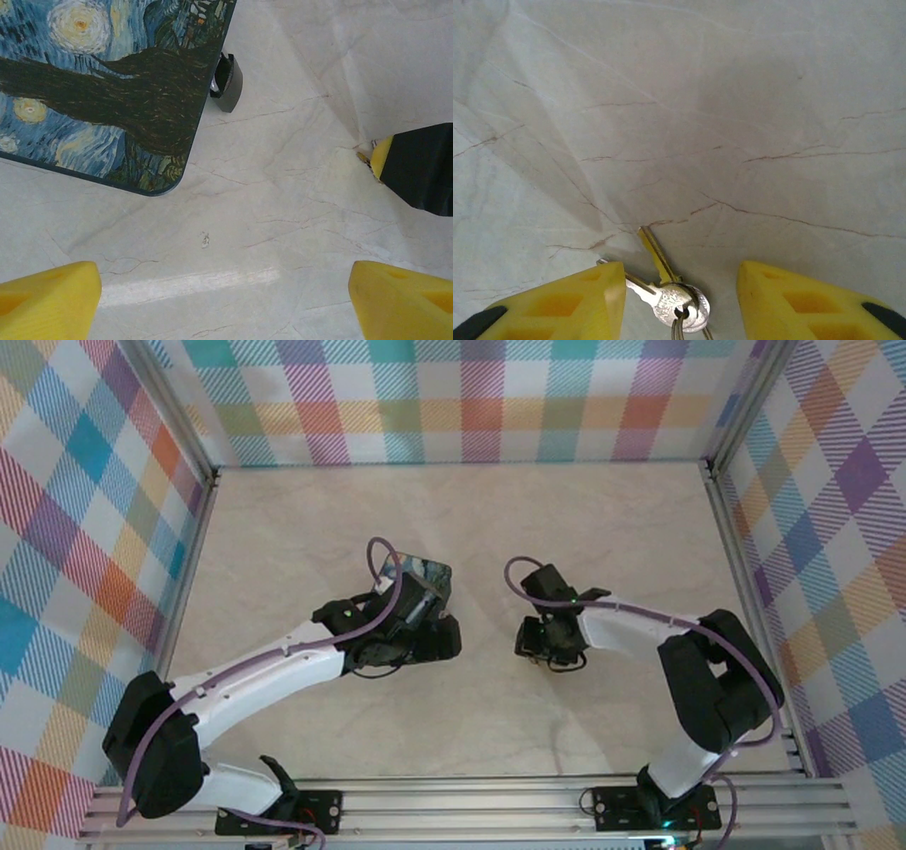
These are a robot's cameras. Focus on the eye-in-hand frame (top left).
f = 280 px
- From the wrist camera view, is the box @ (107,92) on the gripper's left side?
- yes
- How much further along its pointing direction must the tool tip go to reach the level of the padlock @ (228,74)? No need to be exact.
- 12 centimetres
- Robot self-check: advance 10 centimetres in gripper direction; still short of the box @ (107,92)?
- no
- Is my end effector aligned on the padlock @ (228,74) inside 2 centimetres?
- no
